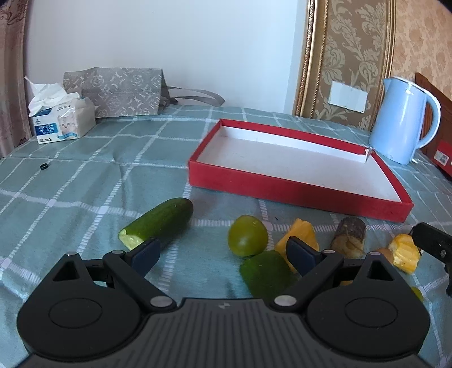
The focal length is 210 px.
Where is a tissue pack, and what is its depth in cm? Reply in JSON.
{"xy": [71, 119], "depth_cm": 32.9}
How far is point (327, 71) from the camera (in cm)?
59.0
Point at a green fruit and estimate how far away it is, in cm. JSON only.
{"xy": [247, 237], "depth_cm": 16.1}
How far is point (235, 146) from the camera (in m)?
0.361
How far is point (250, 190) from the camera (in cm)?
23.9
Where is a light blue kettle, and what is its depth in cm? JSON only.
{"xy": [396, 132], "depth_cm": 41.1}
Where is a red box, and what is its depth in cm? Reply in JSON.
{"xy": [291, 166], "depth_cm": 31.7}
